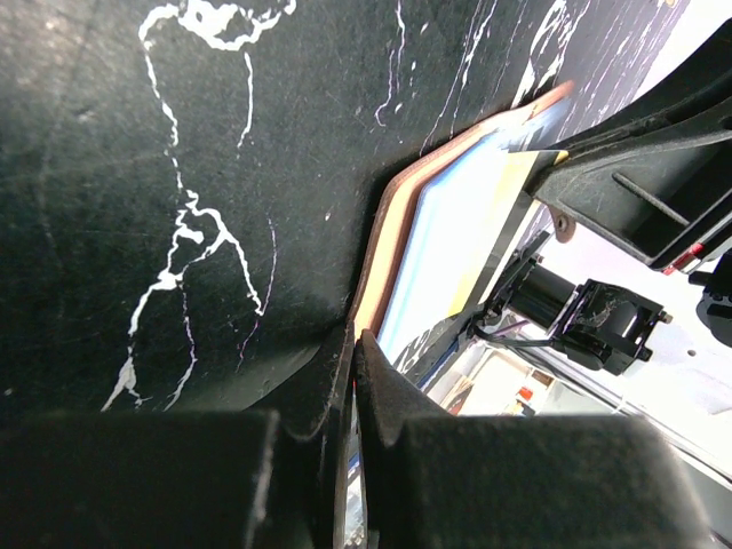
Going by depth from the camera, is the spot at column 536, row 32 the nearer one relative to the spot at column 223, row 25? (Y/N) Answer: N
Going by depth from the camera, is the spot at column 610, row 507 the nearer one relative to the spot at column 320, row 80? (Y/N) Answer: Y
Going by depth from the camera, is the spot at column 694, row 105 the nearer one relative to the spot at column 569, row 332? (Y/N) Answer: Y
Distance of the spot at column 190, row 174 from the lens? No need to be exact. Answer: 6 cm
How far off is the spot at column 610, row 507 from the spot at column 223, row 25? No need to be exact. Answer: 6 cm
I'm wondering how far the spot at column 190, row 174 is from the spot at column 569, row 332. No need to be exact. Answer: 48 cm
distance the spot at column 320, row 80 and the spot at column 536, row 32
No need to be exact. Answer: 11 cm
